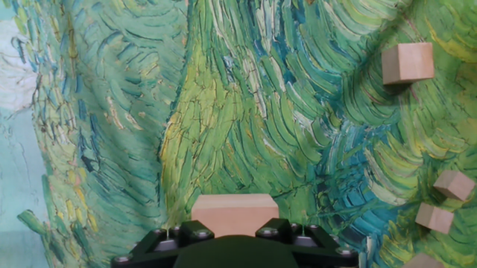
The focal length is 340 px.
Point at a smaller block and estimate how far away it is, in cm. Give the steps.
Position in the image: (455, 184)
Edge pixels: (447, 195), (462, 173)
Span in pixels = √((462 - 447)² + (195 - 173)²) = 27 px
Physical span ≈ 2.4 cm
Distance from the camera = focal length · physical span / span in pixels = 340 · 2.4 / 27 = 30.2 cm
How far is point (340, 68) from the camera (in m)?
0.313
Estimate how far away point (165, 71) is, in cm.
29.8
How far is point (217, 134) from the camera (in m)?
0.303
